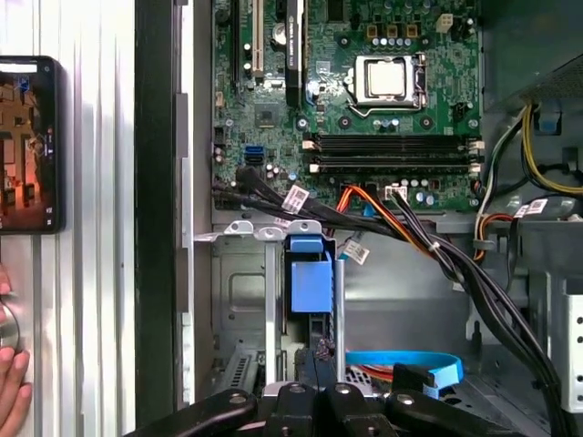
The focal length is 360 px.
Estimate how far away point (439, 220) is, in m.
0.34
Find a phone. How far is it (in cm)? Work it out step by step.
Position in the image: (28, 145)
Edges: (31, 55), (31, 233)
Span in pixels = 233 - 55 = 178 px
Real span ~ 16.5 cm
Depth = focal length * real span / span in pixels = 360 * 16.5 / 178 = 33.4 cm
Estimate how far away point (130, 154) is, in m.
0.35
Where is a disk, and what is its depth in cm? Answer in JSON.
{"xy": [317, 330], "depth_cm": 19.4}
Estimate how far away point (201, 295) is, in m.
0.30
